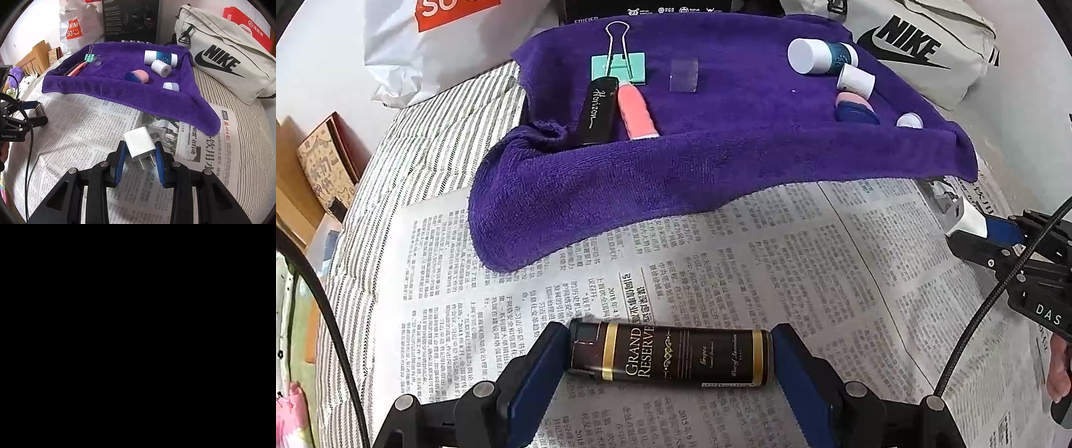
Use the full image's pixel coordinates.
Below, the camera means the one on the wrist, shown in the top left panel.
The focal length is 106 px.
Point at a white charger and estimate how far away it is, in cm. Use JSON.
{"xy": [139, 143], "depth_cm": 10.5}
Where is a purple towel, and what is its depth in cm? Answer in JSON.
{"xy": [120, 91], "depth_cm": 14.9}
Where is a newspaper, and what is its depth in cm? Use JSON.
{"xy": [86, 129], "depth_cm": 14.0}
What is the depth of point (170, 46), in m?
0.26
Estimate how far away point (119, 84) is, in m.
0.14
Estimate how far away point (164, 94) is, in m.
0.13
